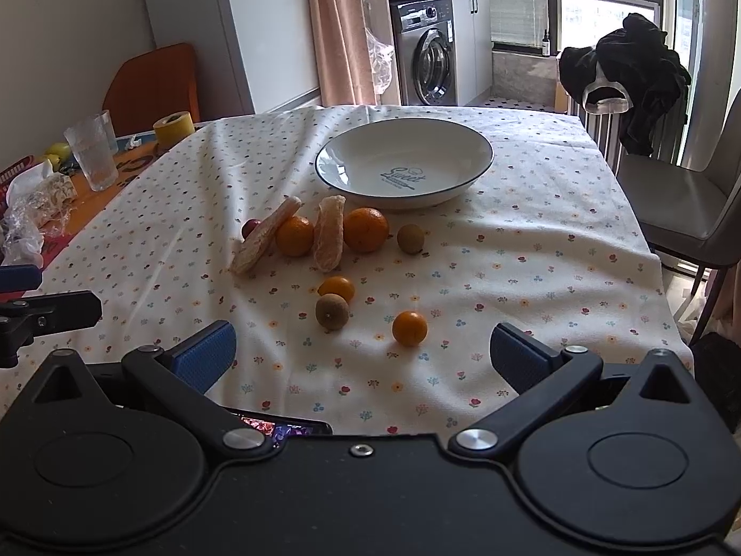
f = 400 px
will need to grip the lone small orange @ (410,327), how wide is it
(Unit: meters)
Roughly 0.025 meters.
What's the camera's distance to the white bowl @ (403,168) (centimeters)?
Depth: 48.5 centimeters.
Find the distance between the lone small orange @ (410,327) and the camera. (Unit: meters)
Close to 0.272 meters.
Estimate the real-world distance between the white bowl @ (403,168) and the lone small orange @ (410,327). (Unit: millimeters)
I'd say 258 millimeters.
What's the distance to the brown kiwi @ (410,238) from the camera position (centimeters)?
Maybe 35.5 centimeters.
